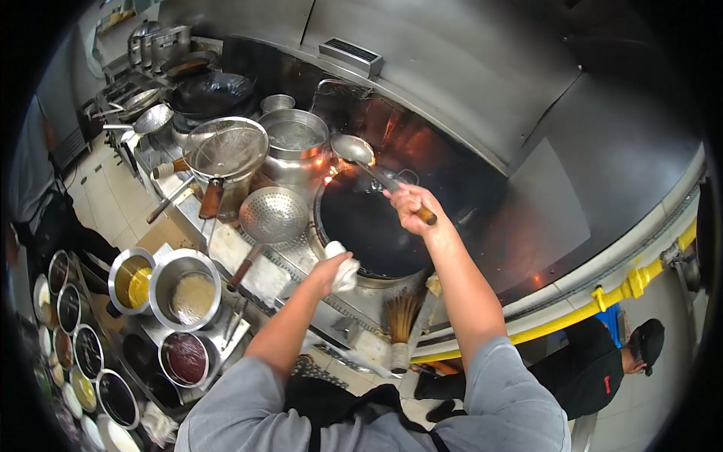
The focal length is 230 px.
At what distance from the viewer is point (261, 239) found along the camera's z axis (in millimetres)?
721

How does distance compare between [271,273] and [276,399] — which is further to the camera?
[271,273]

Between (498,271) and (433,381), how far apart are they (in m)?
1.169

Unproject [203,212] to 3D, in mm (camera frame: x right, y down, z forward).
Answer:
(-324, -46, 390)

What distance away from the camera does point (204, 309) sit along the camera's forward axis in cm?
69.6

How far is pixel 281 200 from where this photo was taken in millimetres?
797

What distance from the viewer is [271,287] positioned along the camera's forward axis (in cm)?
60.9

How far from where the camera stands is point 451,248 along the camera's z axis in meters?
0.395

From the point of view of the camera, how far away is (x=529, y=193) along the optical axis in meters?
0.610

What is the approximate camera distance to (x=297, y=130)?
2.963ft

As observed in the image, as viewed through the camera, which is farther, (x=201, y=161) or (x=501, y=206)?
(x=501, y=206)

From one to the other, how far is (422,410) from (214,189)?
5.405ft

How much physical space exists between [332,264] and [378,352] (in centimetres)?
31.7

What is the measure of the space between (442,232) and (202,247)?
74.7 cm

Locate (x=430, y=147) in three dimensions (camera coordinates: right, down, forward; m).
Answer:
(0.282, -0.357, 0.872)

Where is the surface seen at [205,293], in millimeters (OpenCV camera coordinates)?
(-597, 222, 720)

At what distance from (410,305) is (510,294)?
1.085 ft

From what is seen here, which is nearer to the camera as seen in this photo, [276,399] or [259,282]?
[276,399]

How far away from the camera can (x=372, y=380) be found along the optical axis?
1.222 metres

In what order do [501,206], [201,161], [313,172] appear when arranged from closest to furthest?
[201,161], [501,206], [313,172]

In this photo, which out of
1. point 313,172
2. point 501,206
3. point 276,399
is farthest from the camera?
point 313,172

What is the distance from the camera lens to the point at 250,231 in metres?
0.693

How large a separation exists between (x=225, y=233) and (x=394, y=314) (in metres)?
0.580
